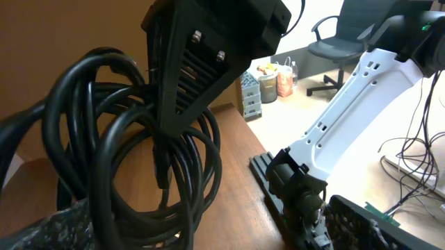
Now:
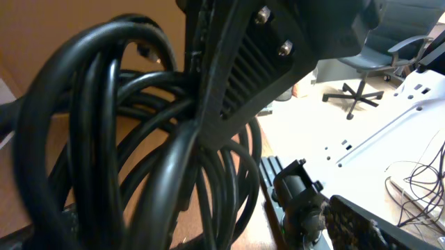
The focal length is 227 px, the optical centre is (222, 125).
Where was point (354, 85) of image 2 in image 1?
[334, 75]
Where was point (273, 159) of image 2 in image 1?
[265, 156]
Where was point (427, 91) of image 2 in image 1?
[378, 66]
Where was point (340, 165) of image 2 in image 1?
[320, 145]
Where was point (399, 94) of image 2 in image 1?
[357, 73]
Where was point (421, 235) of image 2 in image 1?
[423, 207]
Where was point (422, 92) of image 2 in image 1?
[374, 68]
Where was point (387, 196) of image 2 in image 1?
[385, 175]
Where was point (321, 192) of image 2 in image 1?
[308, 173]
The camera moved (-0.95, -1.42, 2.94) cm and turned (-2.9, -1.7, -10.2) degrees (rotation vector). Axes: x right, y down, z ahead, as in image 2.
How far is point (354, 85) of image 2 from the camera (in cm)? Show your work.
Same point in image 1: (334, 75)
Lens distortion: small
With the camera's turn undone = (334, 75) rotated by (2.9, 1.7, 10.2) degrees = (352, 84)
Parallax in x = 352 - 354 = -2 px, too small to triangulate
Depth by eye ≈ 260.1 cm
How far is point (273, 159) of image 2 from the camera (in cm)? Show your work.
Same point in image 1: (265, 156)
Lens distortion: small
With the camera's turn undone = (265, 156) rotated by (2.9, 1.7, 10.2) degrees = (267, 152)
Parallax in y = 152 - 159 = -7 px, too small to triangulate
Depth by eye ≈ 57.3 cm
